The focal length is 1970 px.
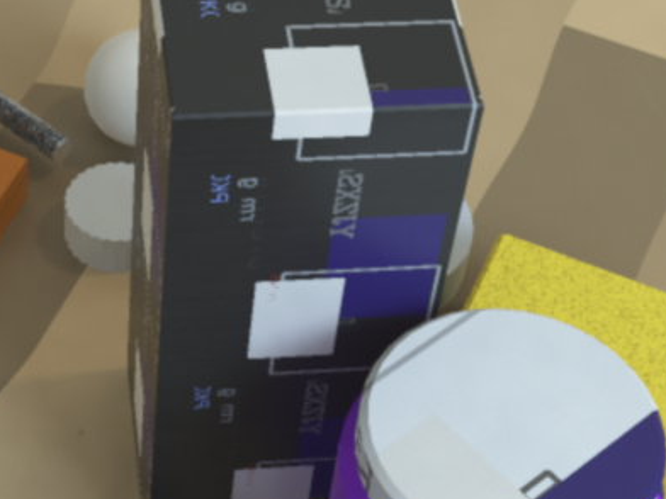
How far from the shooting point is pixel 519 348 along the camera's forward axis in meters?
0.512

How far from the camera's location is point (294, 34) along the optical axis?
480mm

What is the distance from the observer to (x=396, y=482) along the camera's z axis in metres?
0.481

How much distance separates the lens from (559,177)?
0.732 meters

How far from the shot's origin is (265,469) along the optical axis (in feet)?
1.890

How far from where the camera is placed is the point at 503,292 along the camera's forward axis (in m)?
0.644

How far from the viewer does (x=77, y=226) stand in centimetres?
67.2

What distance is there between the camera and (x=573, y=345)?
515 mm
